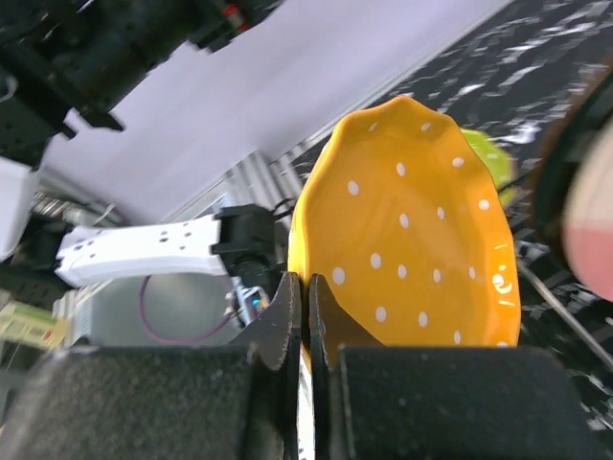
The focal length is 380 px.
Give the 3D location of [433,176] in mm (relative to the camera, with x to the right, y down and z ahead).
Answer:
(75, -35, 229)

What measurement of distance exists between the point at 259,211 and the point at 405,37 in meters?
0.47

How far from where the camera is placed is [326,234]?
169 millimetres

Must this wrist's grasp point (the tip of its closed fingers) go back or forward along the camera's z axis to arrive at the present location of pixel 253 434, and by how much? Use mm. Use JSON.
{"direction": "back", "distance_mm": 109}

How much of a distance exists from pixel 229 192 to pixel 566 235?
58.3 cm

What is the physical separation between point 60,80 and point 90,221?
0.50 metres

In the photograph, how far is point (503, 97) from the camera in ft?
1.74

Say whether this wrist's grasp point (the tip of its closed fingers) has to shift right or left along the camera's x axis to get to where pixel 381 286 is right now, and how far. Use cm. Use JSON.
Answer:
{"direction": "right", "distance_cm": 3.7}

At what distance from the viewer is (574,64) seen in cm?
49.9

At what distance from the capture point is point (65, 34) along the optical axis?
241mm

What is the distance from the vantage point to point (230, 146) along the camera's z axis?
0.73 m

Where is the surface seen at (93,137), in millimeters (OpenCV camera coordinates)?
(-370, -165, 634)

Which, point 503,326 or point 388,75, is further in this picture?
point 388,75

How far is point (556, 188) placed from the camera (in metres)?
0.26

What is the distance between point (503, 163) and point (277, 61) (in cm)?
41.2

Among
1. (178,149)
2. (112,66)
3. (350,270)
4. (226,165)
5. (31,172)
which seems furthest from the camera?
(226,165)

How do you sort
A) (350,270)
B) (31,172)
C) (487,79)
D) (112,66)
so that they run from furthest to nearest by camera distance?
(487,79)
(31,172)
(112,66)
(350,270)

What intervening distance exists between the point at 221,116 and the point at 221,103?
2.4 centimetres

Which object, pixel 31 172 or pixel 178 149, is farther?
pixel 178 149

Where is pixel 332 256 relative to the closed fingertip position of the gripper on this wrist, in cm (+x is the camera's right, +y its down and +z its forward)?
(1.2, -0.9, 2.0)

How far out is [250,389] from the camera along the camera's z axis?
1.42 inches

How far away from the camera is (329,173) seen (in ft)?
0.56

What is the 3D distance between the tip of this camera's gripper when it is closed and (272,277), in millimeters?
334

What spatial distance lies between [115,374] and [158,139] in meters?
0.72

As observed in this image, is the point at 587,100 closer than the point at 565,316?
Yes

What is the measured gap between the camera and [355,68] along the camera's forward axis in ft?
2.31

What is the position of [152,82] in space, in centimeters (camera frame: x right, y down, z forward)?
(-25.6, -24.6, 60.6)
